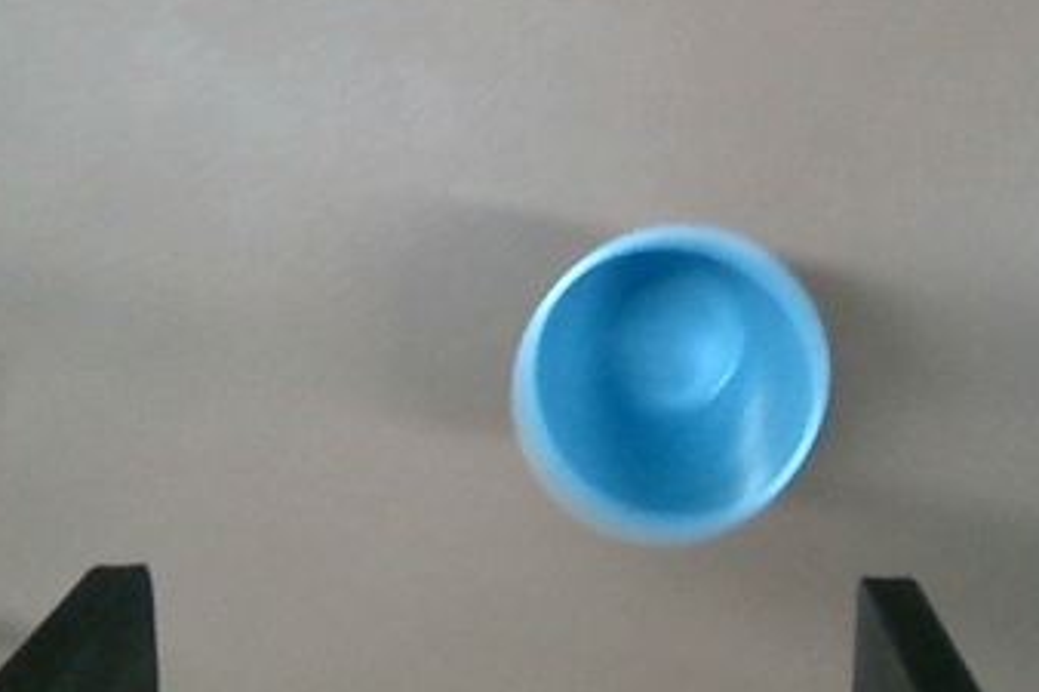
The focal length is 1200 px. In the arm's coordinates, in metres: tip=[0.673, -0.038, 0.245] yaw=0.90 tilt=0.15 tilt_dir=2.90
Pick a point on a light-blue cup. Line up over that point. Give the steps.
Light-blue cup: at (671, 379)
Spot straight below the gripper: (597, 415)
Offset right in the picture ≈ 0.025 m
Offset up in the picture ≈ 0.009 m
Picture right, in the arm's axes = (cos(yaw), sin(yaw)) = (cos(0.90), sin(0.90)) = (0.622, 0.783)
Picture up, in the arm's axes = (-sin(yaw), cos(yaw)) = (-0.783, 0.622)
Move = offset right × picture right + offset up × picture up = 0.025 × (0.622, 0.783) + 0.009 × (-0.783, 0.622) = (0.009, 0.025) m
Goal = tip + move = (0.673, -0.038) + (0.009, 0.025) = (0.682, -0.013) m
Distance to move = √(0.009² + 0.025²) = 0.027 m
Already lined up (within 0.02 m)? 0.027 ≥ 0.02, so no
